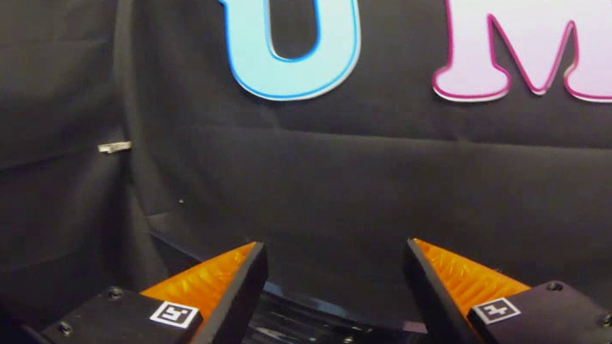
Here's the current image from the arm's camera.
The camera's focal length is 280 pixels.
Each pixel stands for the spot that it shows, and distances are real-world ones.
The distance separating the spot at pixel (x=546, y=141) and the spot at pixel (x=199, y=146) is roughly 27.8 in.
In this image, the depth of the spot at pixel (x=427, y=18) is roughly 12.3 in.
Of the spot at pixel (x=505, y=223) and the spot at pixel (x=548, y=103), nearest the camera position is the spot at pixel (x=548, y=103).
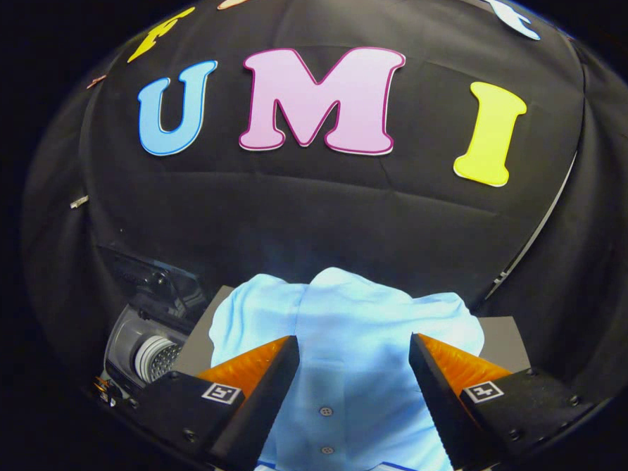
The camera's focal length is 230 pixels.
The distance separating the spot at pixel (x=524, y=185) and the spot at pixel (x=396, y=91) is roughly 15.4 in.
In this image, the depth of the spot at pixel (x=524, y=185) is roughly 14.3 in.
Of the spot at pixel (x=495, y=205) and the spot at pixel (x=481, y=87), nearest the camera position is the spot at pixel (x=481, y=87).
